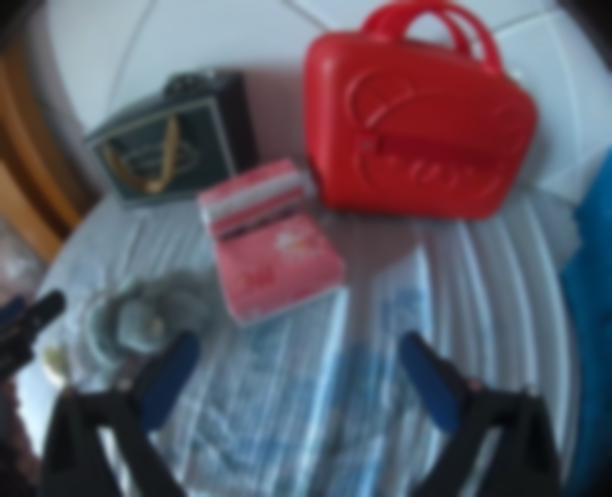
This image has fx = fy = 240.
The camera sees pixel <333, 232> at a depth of 0.325m.
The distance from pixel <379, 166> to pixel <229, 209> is 0.177m.
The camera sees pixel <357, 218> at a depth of 0.343m.
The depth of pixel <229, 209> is 0.251m.
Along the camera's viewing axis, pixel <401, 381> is 0.212m out.
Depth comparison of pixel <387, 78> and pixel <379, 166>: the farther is pixel <379, 166>.
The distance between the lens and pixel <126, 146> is 0.259m.
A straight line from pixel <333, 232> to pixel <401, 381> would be 0.207m long.
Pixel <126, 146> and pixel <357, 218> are 0.365m apart.
